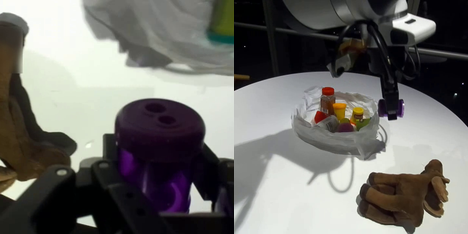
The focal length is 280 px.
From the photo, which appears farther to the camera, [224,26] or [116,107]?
[116,107]

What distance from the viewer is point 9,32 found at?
227mm

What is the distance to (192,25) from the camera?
24.3cm

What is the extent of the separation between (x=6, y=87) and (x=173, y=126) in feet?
0.548

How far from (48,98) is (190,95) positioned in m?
0.163

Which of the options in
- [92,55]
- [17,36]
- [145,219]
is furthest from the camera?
[92,55]

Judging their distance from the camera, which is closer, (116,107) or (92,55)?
(92,55)

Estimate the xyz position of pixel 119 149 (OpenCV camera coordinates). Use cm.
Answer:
(0.1, 1.6, 14.0)

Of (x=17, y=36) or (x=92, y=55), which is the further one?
(x=92, y=55)

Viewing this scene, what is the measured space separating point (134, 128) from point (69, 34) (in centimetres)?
16.8

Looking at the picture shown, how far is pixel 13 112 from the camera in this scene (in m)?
0.258

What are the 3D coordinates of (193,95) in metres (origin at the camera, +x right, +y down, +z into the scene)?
(0.088, -0.025, 0.328)

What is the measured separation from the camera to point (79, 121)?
32.9cm

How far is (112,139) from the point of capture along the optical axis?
153 mm

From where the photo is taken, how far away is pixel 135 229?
80 millimetres

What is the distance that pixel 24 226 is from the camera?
87 mm

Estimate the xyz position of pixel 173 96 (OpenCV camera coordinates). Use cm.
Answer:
(6.5, -2.4, 32.6)

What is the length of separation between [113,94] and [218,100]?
0.127m

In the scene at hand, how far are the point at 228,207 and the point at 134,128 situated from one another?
0.172 ft

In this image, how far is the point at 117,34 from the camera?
273 mm

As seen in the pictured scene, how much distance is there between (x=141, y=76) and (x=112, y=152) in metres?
0.177

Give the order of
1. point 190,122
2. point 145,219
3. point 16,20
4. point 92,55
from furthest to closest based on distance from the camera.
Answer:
point 92,55
point 16,20
point 190,122
point 145,219

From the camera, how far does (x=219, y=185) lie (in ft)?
0.381
